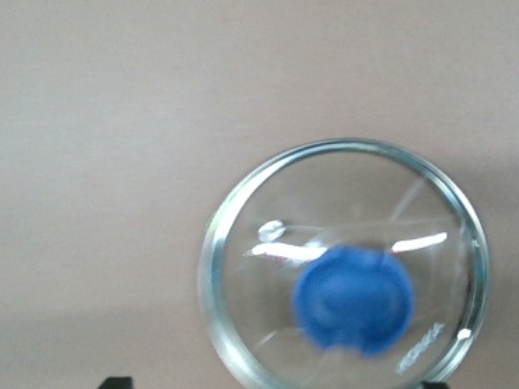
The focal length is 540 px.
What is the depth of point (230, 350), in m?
0.340
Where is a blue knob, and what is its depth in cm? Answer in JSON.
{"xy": [354, 293], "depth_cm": 28.0}
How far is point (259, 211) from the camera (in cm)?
33.3
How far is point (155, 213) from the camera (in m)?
0.332
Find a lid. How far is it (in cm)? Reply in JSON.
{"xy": [344, 260], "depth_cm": 28.1}
